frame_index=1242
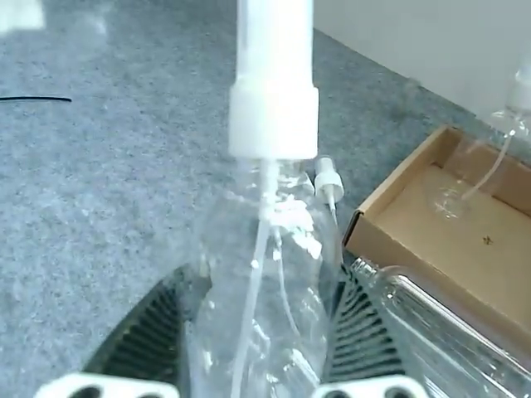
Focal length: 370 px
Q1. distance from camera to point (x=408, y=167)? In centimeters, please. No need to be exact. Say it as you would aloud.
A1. twenty-nine centimetres

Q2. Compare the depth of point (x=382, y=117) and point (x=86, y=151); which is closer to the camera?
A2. point (x=86, y=151)

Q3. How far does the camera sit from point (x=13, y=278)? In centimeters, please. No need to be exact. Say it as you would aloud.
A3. twenty-three centimetres

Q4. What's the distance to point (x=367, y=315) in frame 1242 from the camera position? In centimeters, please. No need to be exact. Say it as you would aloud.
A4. ten centimetres

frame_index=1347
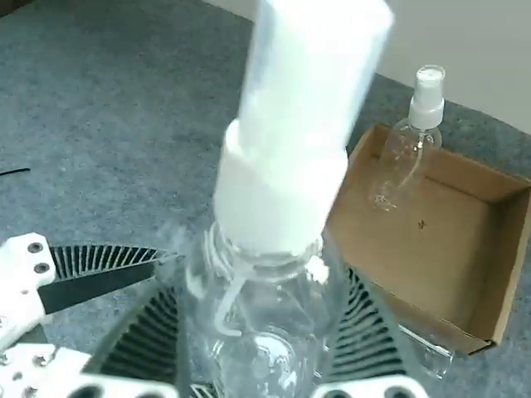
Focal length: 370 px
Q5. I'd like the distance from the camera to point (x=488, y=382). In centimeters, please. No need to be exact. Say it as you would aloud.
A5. twenty-seven centimetres

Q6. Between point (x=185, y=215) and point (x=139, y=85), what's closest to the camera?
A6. point (x=185, y=215)

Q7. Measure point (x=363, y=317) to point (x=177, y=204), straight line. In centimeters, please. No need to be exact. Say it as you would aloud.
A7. twenty-eight centimetres

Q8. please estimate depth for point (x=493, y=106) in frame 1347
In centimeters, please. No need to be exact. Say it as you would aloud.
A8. forty-one centimetres

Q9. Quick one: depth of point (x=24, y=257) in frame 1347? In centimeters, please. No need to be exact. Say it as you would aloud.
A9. fourteen centimetres

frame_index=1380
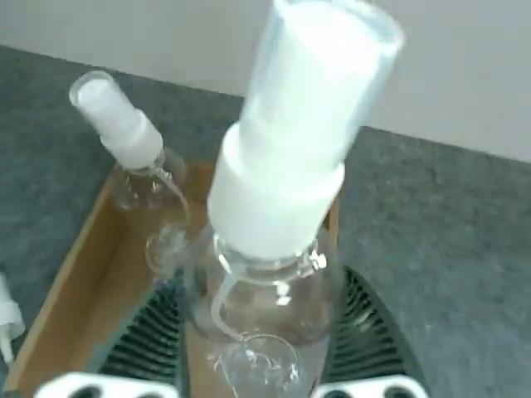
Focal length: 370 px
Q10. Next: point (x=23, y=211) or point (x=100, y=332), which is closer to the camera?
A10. point (x=100, y=332)

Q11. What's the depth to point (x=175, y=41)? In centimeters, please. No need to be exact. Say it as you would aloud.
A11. thirty-three centimetres

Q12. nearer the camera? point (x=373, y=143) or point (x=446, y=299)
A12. point (x=446, y=299)

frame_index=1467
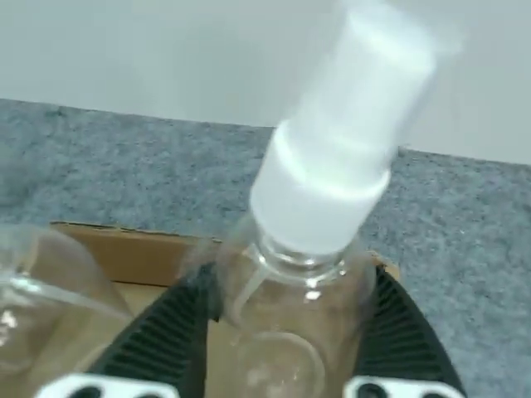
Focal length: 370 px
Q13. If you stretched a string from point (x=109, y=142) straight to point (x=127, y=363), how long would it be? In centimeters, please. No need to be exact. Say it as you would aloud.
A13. twenty centimetres

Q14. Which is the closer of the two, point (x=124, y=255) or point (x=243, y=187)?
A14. point (x=124, y=255)

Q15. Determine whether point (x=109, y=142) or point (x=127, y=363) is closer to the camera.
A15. point (x=127, y=363)

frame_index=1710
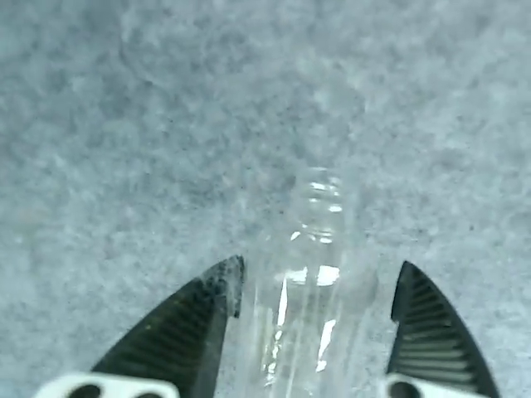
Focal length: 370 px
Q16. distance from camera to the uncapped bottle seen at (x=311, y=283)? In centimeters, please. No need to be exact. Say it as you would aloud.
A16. thirteen centimetres

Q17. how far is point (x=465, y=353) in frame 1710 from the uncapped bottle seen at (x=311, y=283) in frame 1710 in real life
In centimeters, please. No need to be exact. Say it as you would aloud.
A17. six centimetres

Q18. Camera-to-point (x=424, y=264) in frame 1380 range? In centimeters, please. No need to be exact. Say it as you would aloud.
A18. twenty-eight centimetres

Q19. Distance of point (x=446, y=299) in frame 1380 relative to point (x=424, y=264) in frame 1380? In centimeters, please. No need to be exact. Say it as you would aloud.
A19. three centimetres

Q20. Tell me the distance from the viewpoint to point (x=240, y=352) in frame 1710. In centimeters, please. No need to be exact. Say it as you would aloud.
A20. fifteen centimetres

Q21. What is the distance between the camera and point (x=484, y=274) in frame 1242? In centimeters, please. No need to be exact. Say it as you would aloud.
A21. twenty-eight centimetres

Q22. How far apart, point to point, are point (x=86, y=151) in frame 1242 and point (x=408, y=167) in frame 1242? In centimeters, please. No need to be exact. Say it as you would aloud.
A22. twenty-six centimetres

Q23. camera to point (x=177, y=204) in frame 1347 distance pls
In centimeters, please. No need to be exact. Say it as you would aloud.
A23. thirty-six centimetres

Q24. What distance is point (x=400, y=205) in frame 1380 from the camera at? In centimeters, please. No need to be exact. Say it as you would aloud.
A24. thirty-one centimetres

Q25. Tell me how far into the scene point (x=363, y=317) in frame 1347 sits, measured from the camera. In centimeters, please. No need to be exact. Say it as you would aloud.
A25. ten centimetres

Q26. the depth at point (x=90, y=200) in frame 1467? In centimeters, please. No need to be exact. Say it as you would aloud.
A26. twenty-two centimetres

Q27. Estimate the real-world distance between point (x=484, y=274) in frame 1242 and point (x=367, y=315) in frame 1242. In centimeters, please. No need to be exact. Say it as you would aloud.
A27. twenty-two centimetres

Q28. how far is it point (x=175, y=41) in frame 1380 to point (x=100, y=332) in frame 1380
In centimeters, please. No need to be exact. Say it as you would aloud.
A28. twenty-four centimetres

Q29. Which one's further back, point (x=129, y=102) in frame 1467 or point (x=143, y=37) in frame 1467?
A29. point (x=129, y=102) in frame 1467

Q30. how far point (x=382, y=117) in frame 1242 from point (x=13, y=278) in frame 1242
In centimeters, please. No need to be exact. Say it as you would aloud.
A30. thirty-five centimetres

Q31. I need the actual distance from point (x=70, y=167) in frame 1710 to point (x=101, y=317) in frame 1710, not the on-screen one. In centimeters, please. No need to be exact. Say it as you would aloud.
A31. seven centimetres

